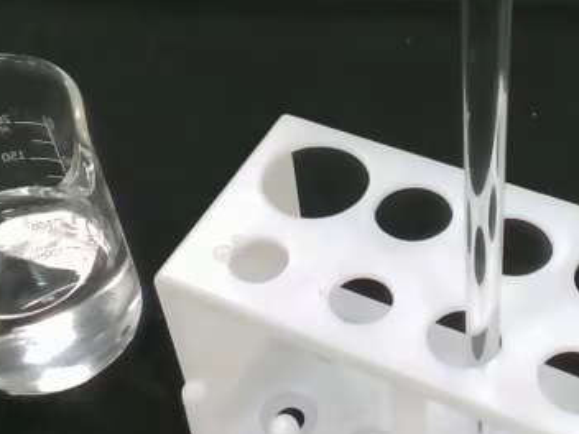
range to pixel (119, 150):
17.0 inches
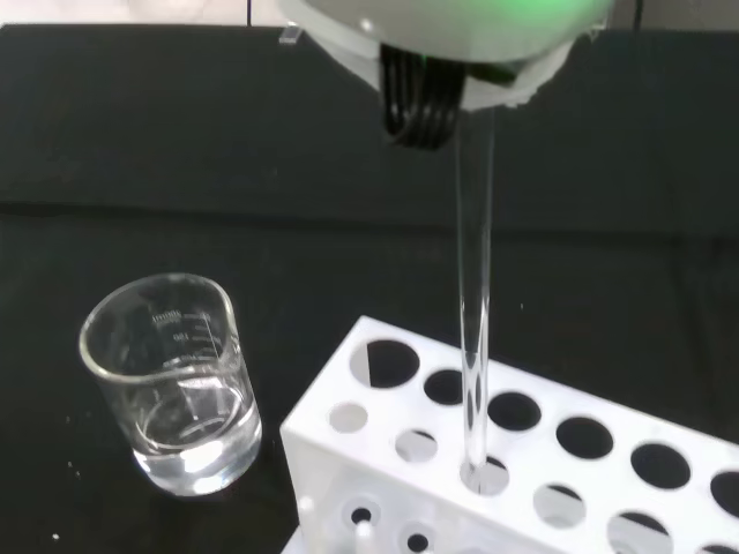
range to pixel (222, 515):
14.0 inches
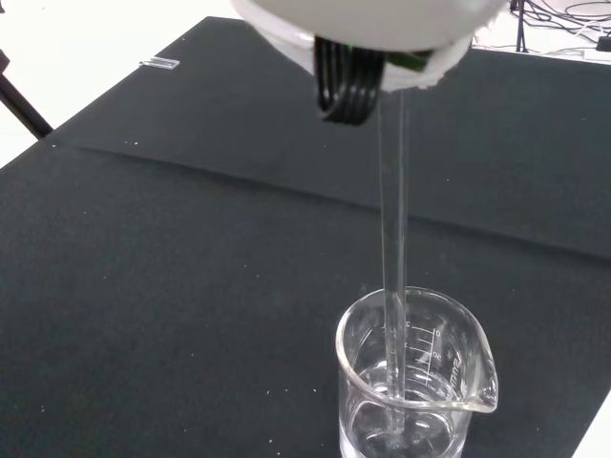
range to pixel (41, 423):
13.7 inches
